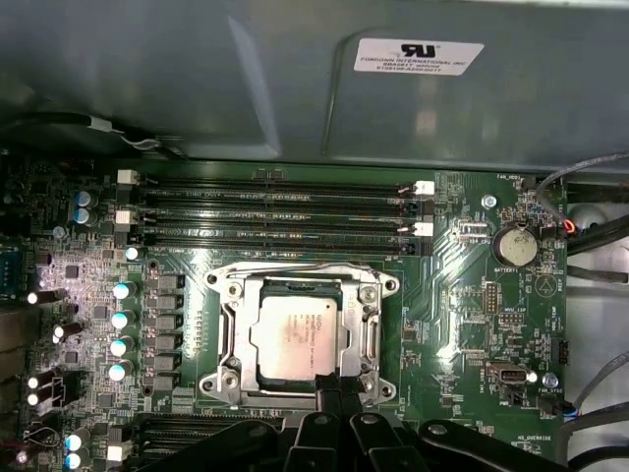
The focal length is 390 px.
Quick one: depth of the surface at (551,55), in centimetres? Number only. Answer: 9.6
What depth does the camera see the surface at (595,261) at, in centimetres? Number only. Answer: 22.6
what is distance of the cpu cover at pixel (233,329) to the camera
Answer in centimetres. Number only. Answer: 20.0
What's the camera-distance offset of the surface at (427,375) beyond the surface at (187,85), in centimetres? Number only. Answer: 7.8
For the log: distance between the surface at (551,55) and the surface at (613,345), in centimetres? Number only. Answer: 20.0
Tell me how far into the scene the coin battery at pixel (516,247) sits, measured from the camera. Answer in centimetres. Number only. Answer: 20.2
Less than 10 cm from the camera: is that where the surface at (613,345) is? (yes/no) Answer: No
